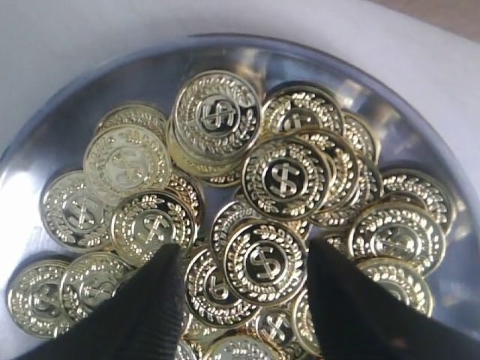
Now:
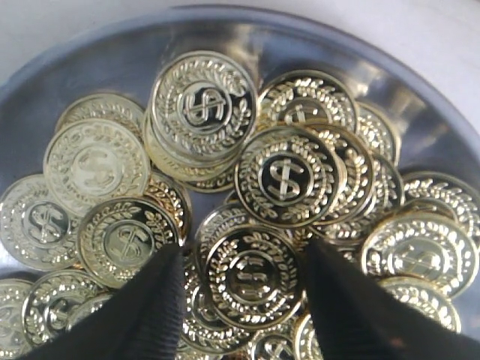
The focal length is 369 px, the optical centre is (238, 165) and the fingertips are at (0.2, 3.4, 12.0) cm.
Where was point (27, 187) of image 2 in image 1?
[68, 182]
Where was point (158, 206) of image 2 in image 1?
[178, 198]
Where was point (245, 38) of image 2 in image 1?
[251, 60]
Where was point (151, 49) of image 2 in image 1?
[173, 68]
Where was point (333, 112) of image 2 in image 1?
[323, 120]
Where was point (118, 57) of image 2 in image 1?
[146, 75]
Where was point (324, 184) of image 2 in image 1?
[317, 183]
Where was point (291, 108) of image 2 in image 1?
[289, 116]
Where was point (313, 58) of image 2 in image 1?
[307, 76]
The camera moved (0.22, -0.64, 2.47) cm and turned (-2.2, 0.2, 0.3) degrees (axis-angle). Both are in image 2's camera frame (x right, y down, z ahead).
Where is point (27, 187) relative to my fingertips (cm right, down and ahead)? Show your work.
Match in image 1: (68, 182)
Lens distortion: small
Corrected for the turn = (68, 182) rotated by (2.2, -0.2, -0.3) degrees = (67, 169)
Parallax in x = 67 − 27 = 40 px
Pixels from centre = 67 − 238 = -171 px
Depth = (focal length × move right − pixels from centre × move ahead) ÷ parallax = (369 × 0.22 − (-171) × 2.47) ÷ 40 = (81.18 − (-422.37)) ÷ 40 = 503.55 ÷ 40 = 12.6 cm
Right of the camera = (x − centre x) × depth ÷ focal length = (27 − 238) × 12.6 ÷ 369 = -7.2 cm
Down from the camera = (y − centre y) × depth ÷ focal length = (187 − 165) × 12.6 ÷ 369 = 0.8 cm
Offset = (right, down, depth) − fingertips = (-7.2, 0.8, 12.6) − (0.2, 3.4, 12.0) = (-7.4, -2.6, 0.6) cm
Would closing now pinch that exact spot? no
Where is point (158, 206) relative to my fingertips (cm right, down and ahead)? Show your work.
Match in image 1: (178, 198)
Lens distortion: small
Corrected for the turn = (178, 198) rotated by (2.2, -0.2, -0.3) degrees = (177, 184)
Parallax in y = 184 − 206 = -22 px
Pixels from centre = 184 − 165 = 19 px
Depth = (focal length × move down − pixels from centre × move ahead) ÷ parallax = (369 × (-0.64) − 19 × 2.47) ÷ (-22) = (-236.16 − 46.93) ÷ (-22) = -283.09 ÷ (-22) = 12.9 cm
Right of the camera = (x − centre x) × depth ÷ focal length = (158 − 238) × 12.9 ÷ 369 = -2.8 cm
Down from the camera = (y − centre y) × depth ÷ focal length = (206 − 165) × 12.9 ÷ 369 = 1.4 cm
Offset = (right, down, depth) − fingertips = (-2.8, 1.4, 12.9) − (0.2, 3.4, 12.0) = (-3.0, -2.0, 0.9) cm
Would closing now pinch that exact spot? no
